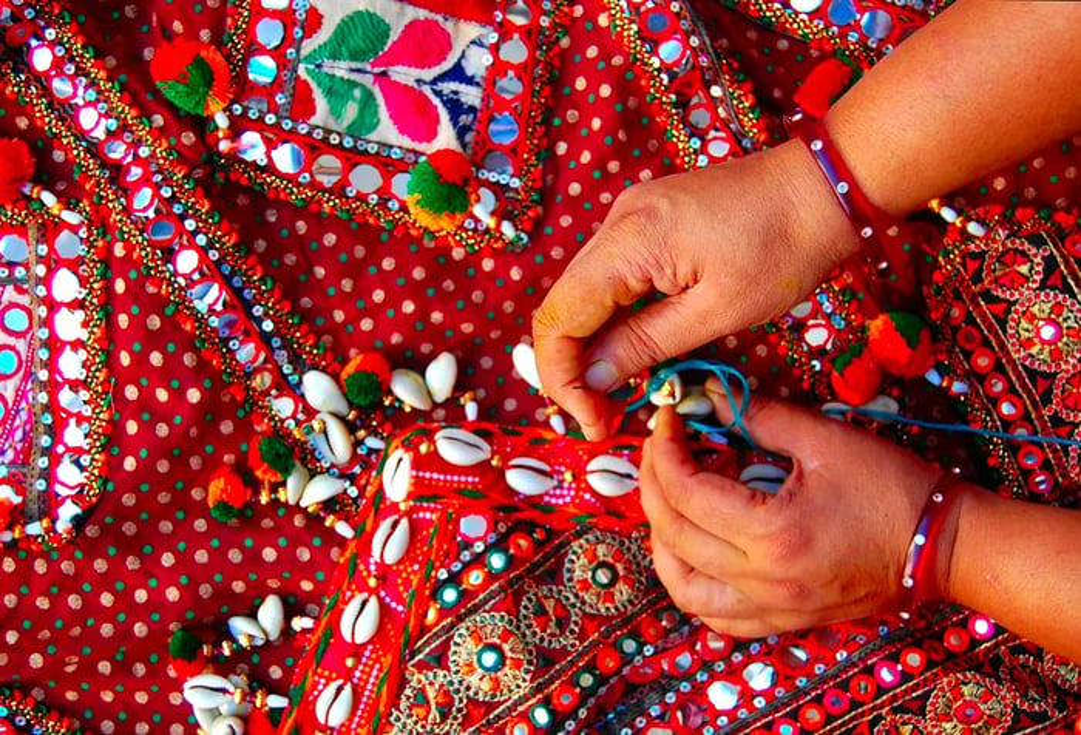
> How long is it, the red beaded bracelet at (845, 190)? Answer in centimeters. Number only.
6.1
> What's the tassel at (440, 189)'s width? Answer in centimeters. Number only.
2.3
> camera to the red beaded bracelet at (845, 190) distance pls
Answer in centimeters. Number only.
50.4
